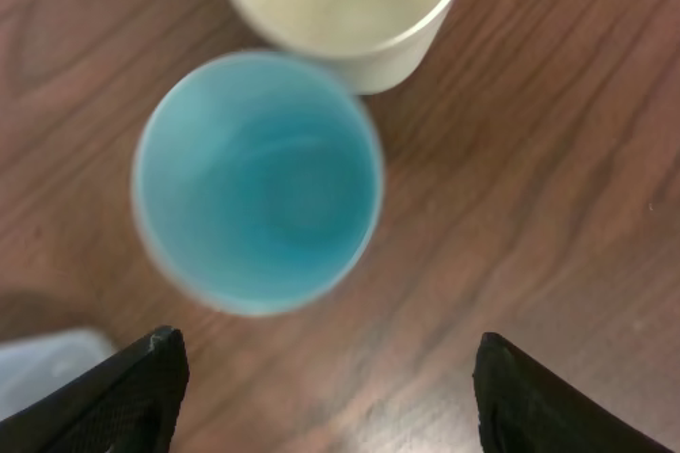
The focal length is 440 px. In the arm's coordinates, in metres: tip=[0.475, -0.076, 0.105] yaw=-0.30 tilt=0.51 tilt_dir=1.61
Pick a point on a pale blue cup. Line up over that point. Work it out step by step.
Pale blue cup: at (257, 176)
Going straight down, the gripper lands at: (369, 294)
Error right in the image ≈ -0.053 m
Error up in the image ≈ 0.055 m
Image right, in the arm's axes = (cos(yaw), sin(yaw)) = (cos(-0.30), sin(-0.30)) = (0.955, -0.296)
Image up, in the arm's axes = (-sin(yaw), cos(yaw)) = (0.296, 0.955)
Move = error right × image right + error up × image up = -0.053 × (0.955, -0.296) + 0.055 × (0.296, 0.955) = (-0.034, 0.068) m
Target = tip + move = (0.475, -0.076) + (-0.034, 0.068) = (0.441, -0.008) m
Length of the move = √((-0.034)² + 0.068²) = 0.076 m
Lined up before moving (within 0.02 m)? 0.076 ≥ 0.02, so no
